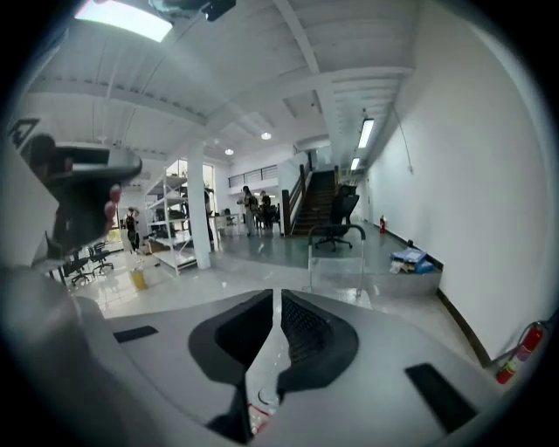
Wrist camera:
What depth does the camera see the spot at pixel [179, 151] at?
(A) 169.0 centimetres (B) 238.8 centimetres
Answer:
B
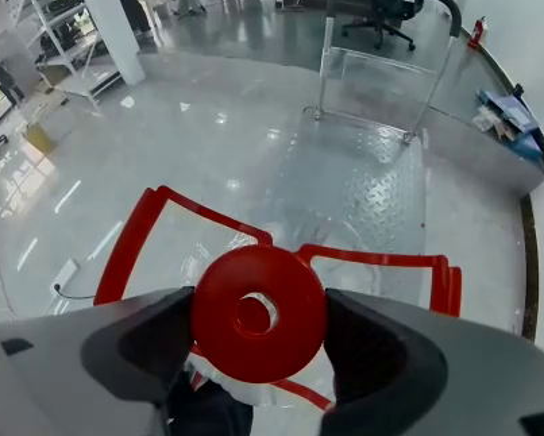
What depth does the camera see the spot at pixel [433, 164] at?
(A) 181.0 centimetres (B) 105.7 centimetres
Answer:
B
